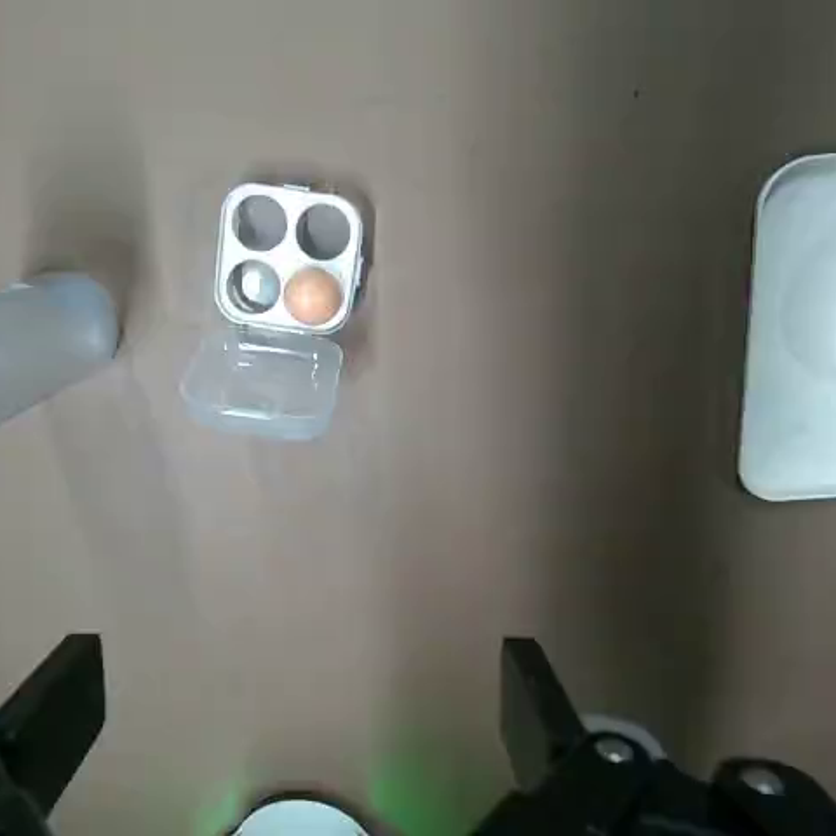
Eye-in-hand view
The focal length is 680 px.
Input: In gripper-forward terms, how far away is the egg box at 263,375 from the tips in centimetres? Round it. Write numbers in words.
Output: thirty-three centimetres
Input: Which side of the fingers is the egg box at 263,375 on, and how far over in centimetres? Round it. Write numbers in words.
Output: left five centimetres
